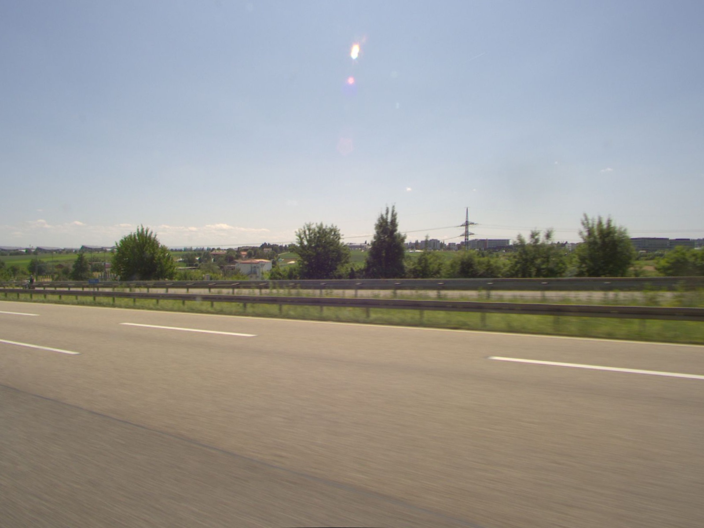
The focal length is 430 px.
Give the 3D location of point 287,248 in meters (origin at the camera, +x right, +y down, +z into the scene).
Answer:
(-5.93, -1.39, 39.58)

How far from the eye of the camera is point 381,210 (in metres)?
36.2

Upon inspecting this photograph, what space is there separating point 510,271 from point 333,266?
49.5 ft

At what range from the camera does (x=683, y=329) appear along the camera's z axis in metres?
11.1

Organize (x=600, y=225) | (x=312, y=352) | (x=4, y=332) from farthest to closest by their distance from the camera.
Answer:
1. (x=600, y=225)
2. (x=4, y=332)
3. (x=312, y=352)

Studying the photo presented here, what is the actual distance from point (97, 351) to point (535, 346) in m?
9.45

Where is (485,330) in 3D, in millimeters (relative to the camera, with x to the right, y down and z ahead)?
(3808, 1819, 12512)

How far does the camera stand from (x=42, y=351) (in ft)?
28.2

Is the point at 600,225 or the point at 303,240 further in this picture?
the point at 303,240

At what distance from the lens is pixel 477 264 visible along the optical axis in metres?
32.5

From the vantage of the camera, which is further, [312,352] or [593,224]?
[593,224]

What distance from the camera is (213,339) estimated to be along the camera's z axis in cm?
1059

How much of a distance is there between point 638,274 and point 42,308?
1350 inches

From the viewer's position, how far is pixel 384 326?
1353 centimetres

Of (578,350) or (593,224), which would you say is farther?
(593,224)

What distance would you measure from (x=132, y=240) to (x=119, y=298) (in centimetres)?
3218

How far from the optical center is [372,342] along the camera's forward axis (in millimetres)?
10373

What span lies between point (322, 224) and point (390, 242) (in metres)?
7.58

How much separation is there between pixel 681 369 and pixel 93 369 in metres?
9.81

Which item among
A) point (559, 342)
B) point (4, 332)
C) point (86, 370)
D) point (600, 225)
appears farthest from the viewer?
point (600, 225)

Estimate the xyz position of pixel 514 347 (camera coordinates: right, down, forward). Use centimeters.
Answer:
(360, 178, 973)

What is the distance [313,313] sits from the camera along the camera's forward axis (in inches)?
643

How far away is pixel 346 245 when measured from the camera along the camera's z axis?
4016 centimetres
